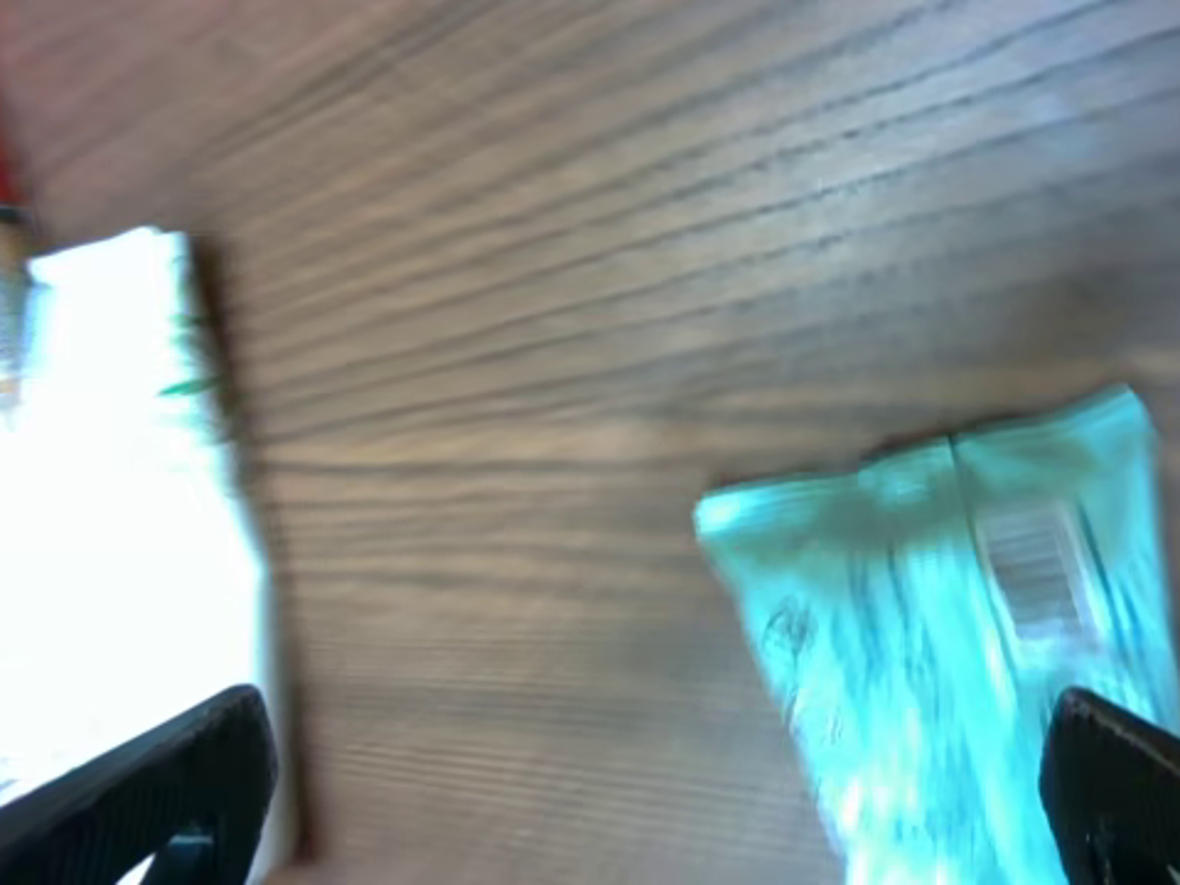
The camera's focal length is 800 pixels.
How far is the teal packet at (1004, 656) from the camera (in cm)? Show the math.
Real size ≈ 7.7 cm
Endpoints: (783, 713), (1171, 613)
Apparent size = √((1171 − 783)² + (713 − 613)²) = 401 px
Depth = focal length × real size ÷ apparent size = 800 × 7.7 ÷ 401 = 15.4 cm
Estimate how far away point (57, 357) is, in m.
0.22
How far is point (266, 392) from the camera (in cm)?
22.1
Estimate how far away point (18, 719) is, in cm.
23.4
